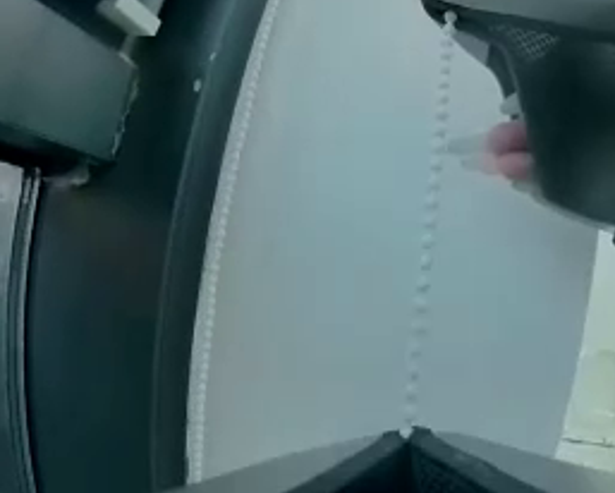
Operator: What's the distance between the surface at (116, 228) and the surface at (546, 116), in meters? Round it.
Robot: ~0.23 m.
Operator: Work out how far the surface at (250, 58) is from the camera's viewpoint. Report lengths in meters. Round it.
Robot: ~0.23 m.
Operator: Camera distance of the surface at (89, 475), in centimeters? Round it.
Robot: ~21 cm.
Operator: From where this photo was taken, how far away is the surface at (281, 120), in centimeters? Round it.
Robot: ~23 cm.
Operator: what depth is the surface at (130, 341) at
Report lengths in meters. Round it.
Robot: ~0.20 m.
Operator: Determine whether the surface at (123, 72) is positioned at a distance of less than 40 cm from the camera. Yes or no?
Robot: Yes.
